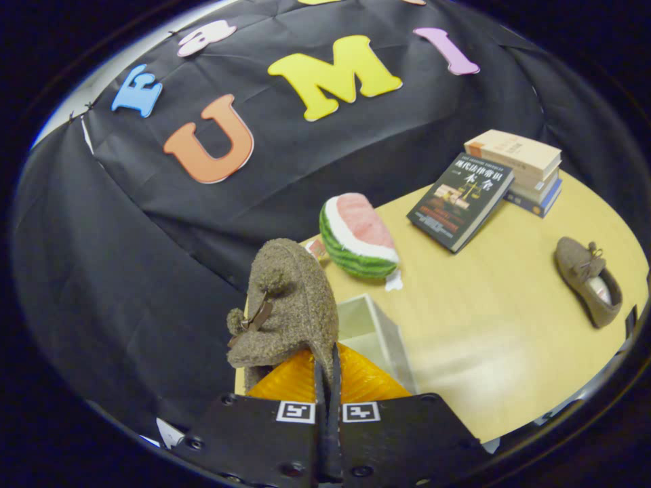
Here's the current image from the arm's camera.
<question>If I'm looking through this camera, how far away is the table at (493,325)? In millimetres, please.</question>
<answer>265 millimetres</answer>
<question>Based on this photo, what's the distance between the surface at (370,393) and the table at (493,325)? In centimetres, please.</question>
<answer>33.7 centimetres</answer>
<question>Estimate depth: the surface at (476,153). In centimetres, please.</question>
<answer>47.1 centimetres</answer>
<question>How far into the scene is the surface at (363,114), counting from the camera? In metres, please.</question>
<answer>0.575 metres</answer>
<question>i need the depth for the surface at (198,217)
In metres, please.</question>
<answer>0.773 metres</answer>
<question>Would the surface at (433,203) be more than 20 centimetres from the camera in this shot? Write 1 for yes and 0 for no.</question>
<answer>1</answer>
